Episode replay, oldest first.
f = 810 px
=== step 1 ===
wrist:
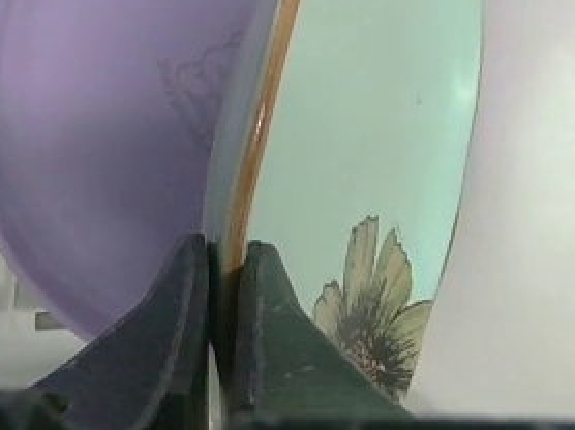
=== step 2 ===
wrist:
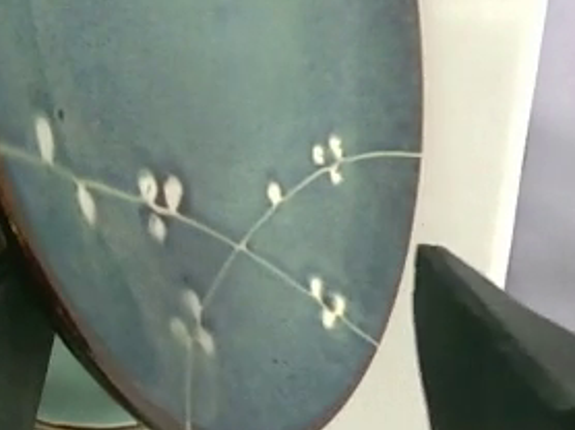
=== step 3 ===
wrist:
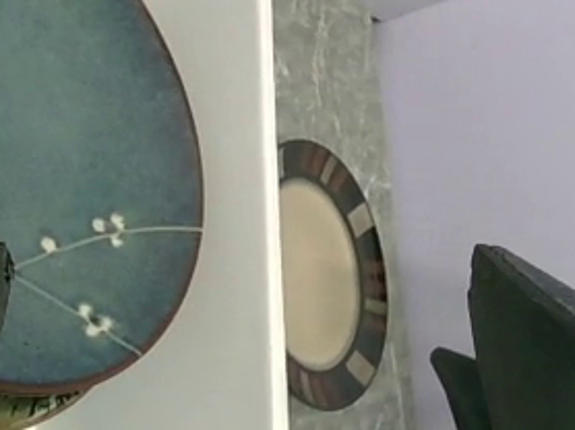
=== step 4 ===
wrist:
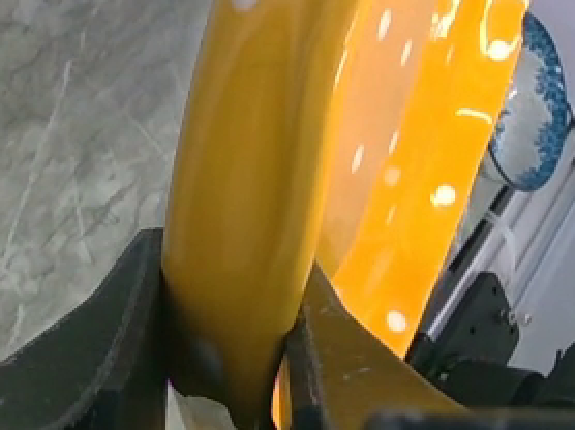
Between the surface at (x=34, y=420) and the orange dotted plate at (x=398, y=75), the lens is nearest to the surface at (x=34, y=420).
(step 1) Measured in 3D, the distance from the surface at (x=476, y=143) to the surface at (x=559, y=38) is 5.3 cm.
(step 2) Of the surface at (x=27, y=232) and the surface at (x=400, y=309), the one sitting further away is the surface at (x=400, y=309).
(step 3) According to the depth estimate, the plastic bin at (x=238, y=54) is 41.6 cm from the camera.
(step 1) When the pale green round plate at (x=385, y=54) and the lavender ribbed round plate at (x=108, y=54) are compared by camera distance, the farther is the lavender ribbed round plate.
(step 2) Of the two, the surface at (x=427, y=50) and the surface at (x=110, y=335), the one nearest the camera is the surface at (x=110, y=335).
